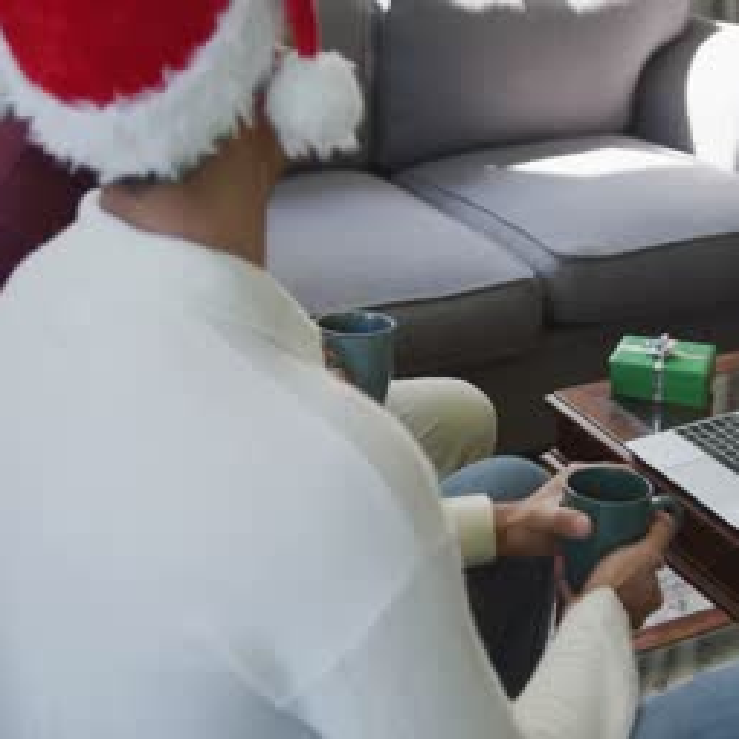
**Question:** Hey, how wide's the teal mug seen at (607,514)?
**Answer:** Roughly 9 centimeters.

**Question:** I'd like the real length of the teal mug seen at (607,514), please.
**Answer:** Roughly 13 centimeters.

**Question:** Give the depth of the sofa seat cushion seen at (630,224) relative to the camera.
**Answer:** Roughly 365 centimeters.

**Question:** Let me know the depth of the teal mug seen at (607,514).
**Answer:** Roughly 225 centimeters.

